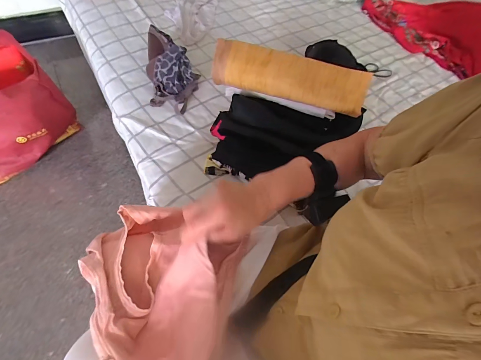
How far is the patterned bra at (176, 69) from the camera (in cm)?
67.5
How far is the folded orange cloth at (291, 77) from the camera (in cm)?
49.4
